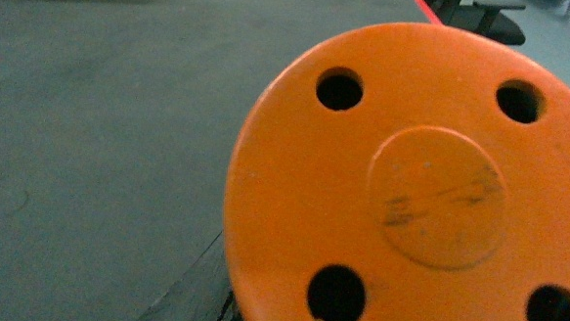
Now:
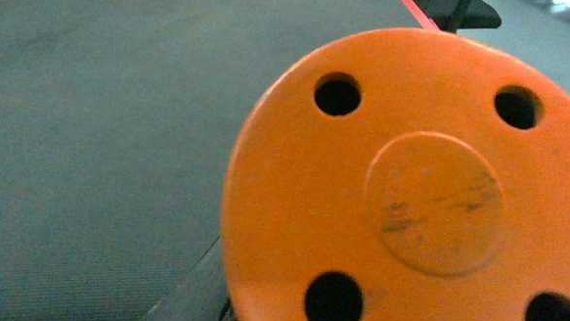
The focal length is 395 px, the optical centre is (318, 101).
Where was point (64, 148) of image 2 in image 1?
[114, 199]
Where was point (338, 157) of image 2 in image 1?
moved
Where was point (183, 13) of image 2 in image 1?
[217, 38]
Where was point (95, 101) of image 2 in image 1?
[139, 143]
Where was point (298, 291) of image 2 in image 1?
moved
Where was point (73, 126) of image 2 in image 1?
[121, 173]
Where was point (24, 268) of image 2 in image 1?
out of view
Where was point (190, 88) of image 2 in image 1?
[232, 131]
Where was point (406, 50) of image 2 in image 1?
moved
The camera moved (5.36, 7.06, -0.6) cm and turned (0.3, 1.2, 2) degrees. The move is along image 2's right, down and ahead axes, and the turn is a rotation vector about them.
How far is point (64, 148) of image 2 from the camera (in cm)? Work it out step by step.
Same point in image 1: (114, 199)
Lens distortion: small
With the camera's turn undone = (114, 199) rotated by (-0.3, -1.2, -2) degrees = (107, 210)
Parallax in y = 210 - 148 = 62 px
Pixels from centre = 210 - 101 = 109 px
Depth = (focal length × move down - pixels from centre × move ahead) / parallax = (395 × 7.06 - 109 × (-0.6)) / 62 = (2788.7 - (-65.4)) / 62 = 2854.1 / 62 = 46.0 cm
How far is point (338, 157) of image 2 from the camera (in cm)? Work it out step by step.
Same point in image 1: it moved, so can't triangulate
Estimated depth ≈ 7.1 cm
